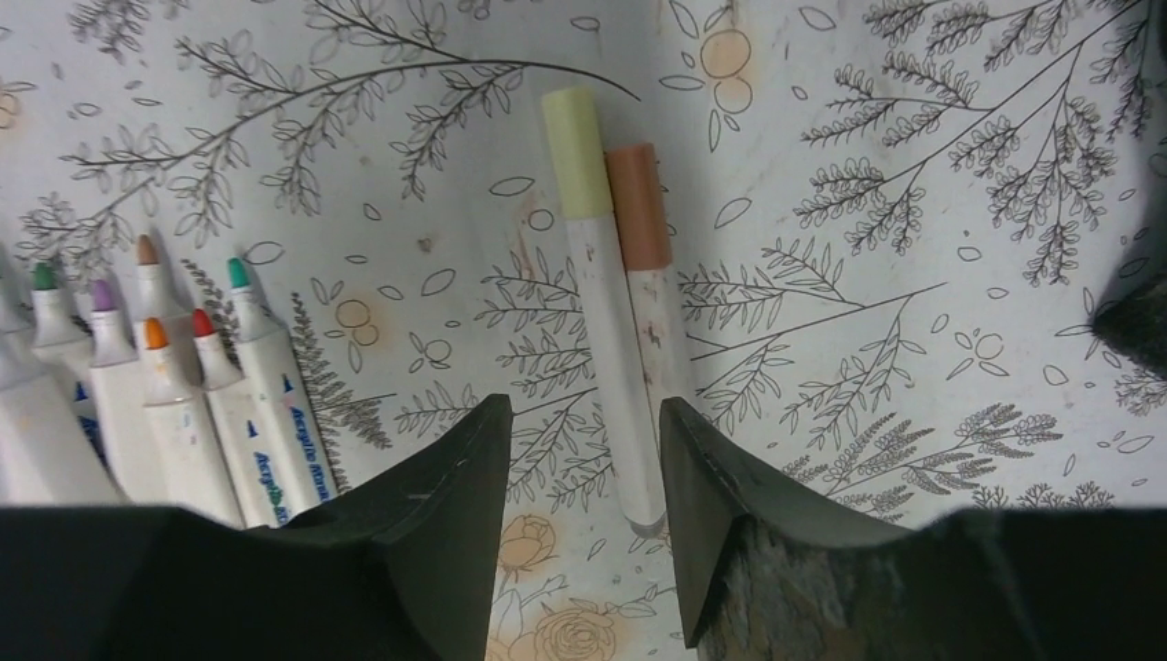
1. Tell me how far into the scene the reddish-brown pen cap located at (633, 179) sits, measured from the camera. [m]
0.145 metres
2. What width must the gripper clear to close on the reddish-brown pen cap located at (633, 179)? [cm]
1.2 centimetres
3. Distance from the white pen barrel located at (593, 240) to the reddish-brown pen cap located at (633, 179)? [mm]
18 millimetres
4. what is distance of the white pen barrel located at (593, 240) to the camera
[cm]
14.9 centimetres
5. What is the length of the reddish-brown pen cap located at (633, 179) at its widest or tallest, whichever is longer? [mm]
30 millimetres
